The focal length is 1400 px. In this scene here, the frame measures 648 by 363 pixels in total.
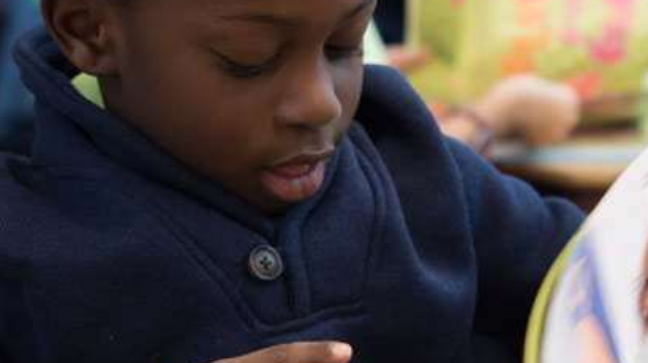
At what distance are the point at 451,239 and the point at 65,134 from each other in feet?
0.98

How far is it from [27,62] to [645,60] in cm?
126

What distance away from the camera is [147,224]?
0.95m

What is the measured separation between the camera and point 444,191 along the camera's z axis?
108cm

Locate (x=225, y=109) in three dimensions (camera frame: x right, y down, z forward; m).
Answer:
(-0.06, -0.05, 0.90)

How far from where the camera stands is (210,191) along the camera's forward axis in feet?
3.15

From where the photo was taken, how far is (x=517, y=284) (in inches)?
44.1

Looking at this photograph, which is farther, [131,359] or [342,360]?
[131,359]

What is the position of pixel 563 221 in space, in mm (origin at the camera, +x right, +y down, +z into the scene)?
(197, 33, 1141)

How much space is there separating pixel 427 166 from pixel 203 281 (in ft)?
0.75

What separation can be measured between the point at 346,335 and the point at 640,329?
26 cm

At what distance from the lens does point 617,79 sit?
6.75 ft

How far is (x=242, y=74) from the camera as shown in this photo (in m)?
0.90

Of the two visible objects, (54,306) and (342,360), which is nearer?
(342,360)

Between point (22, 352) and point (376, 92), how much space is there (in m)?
0.35

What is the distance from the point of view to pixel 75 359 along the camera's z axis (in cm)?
93

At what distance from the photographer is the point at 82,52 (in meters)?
0.99

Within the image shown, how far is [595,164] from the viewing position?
6.06 ft

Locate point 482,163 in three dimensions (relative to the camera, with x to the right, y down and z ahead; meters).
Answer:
(0.13, -0.01, 1.13)

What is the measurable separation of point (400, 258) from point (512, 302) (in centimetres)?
15
